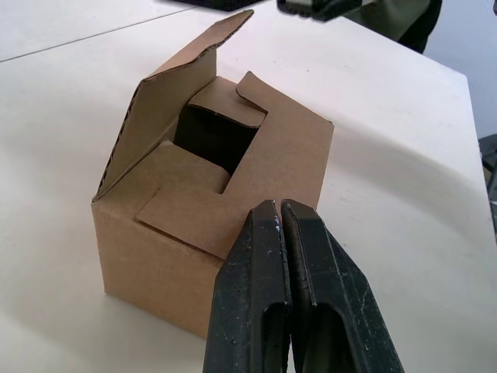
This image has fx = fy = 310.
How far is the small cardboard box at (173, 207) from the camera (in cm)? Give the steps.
Actual size ≈ 12.3 cm
Edges: (105, 289), (274, 89)
Size in the image = √((274 − 105)² + (289 − 89)²) = 262 px
Distance from the camera = focal length × actual size ÷ size in the image = 310 × 12.3 ÷ 262 = 14.6 cm
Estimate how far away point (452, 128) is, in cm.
38.3
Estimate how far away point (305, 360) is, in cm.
6.1
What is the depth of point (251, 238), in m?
0.073
